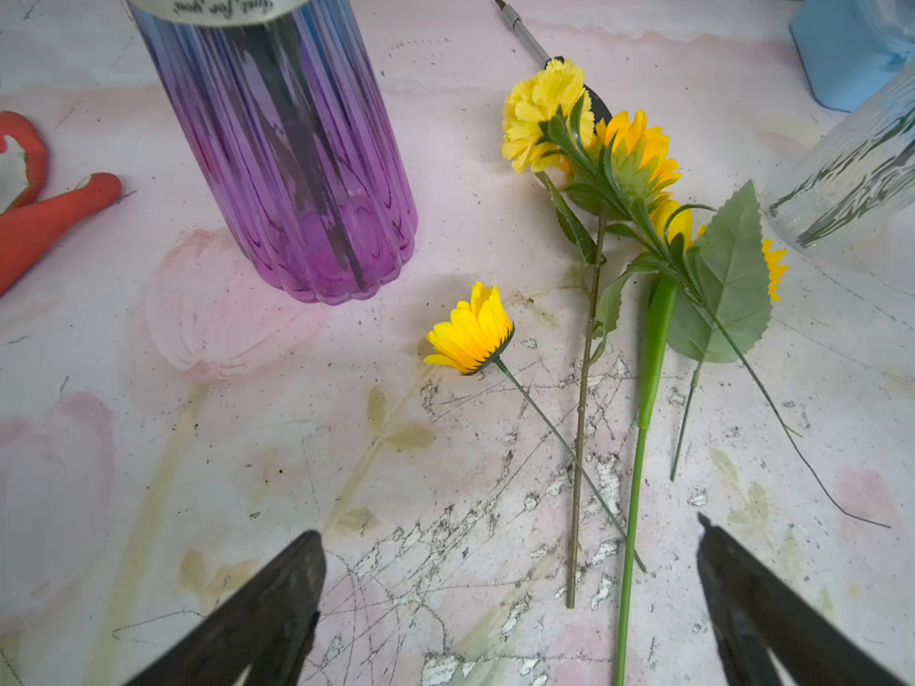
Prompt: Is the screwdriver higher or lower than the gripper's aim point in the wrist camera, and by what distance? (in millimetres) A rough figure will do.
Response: up: 171

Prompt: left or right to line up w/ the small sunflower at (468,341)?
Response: left

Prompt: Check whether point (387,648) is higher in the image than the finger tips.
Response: no

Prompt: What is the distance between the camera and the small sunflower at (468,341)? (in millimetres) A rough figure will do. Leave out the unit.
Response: 212

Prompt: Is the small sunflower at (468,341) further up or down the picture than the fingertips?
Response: up

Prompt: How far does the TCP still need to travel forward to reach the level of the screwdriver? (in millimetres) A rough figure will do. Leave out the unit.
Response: 395

